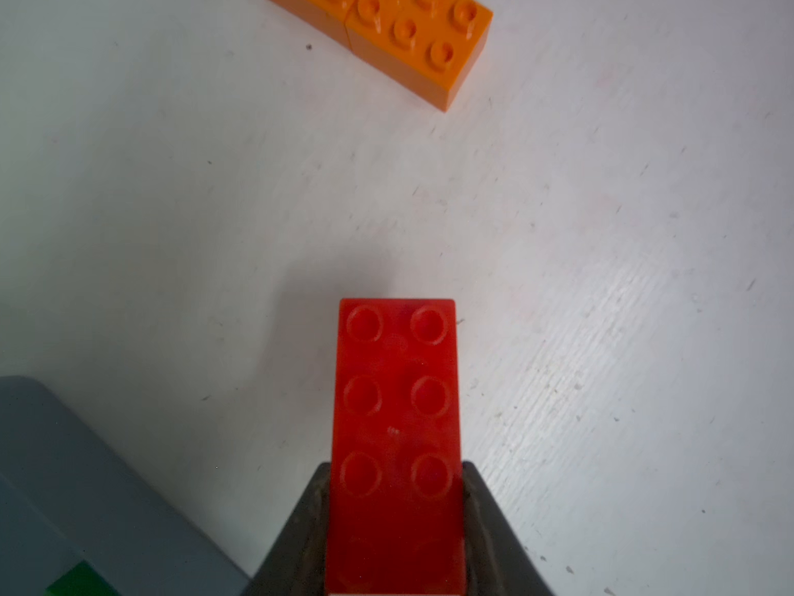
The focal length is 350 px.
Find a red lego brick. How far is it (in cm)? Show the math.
Position in the image: (395, 550)
Endpoints: (333, 446), (460, 447)
Span in pixels = √((460 - 333)² + (447 - 446)²) = 127 px
Real span ≈ 3.0 cm
Distance from the camera = focal length · real span / span in pixels = 350 · 3.0 / 127 = 8.3 cm
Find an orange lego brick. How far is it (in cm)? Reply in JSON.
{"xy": [416, 25], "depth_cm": 13.0}
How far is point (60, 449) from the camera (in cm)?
14.0
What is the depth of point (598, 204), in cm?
14.6
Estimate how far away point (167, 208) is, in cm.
15.9
